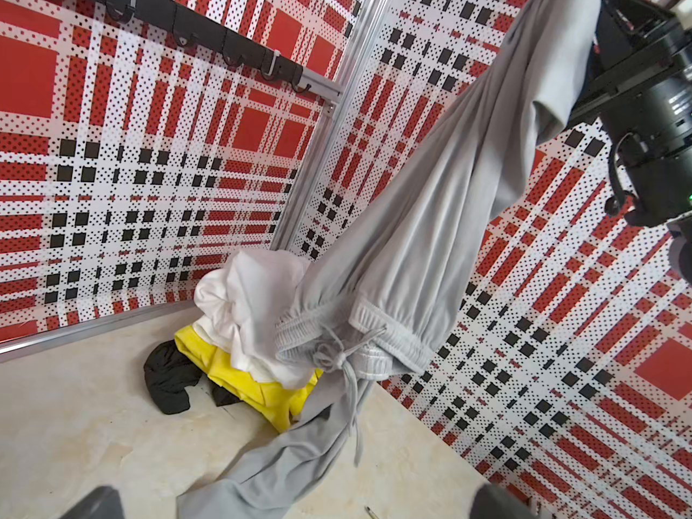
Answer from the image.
If the left and right halves of the photo were swapped, would the black cloth at pixel (171, 371) end up in the right half?
(A) yes
(B) no
=> (A) yes
From which side should air be blown at the black cloth at pixel (171, 371) to move it toward the photo's middle, left or right?
(A) right
(B) left
=> (B) left
